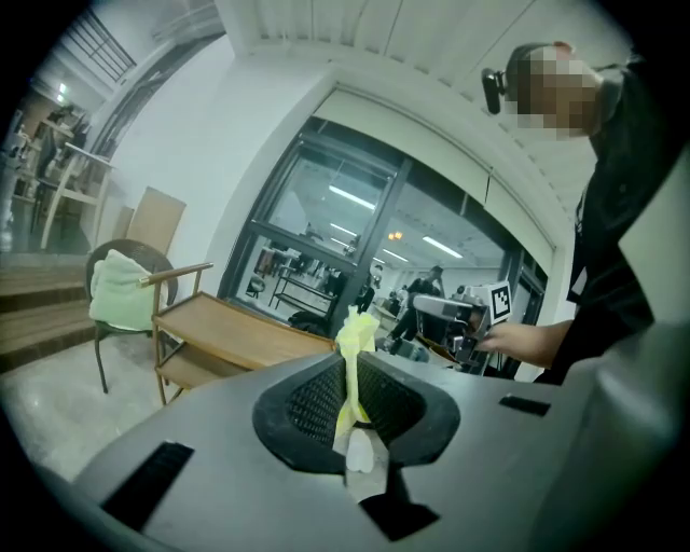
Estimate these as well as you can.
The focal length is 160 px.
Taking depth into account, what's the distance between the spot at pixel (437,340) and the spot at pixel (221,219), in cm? 113.9 centimeters.
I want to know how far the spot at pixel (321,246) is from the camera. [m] 1.124 meters.
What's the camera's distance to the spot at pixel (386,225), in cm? 114.7 centimeters.
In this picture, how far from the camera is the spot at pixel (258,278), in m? 1.787 meters.
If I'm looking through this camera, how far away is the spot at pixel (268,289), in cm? 184.0 centimeters.
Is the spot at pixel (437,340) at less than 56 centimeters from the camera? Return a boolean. True
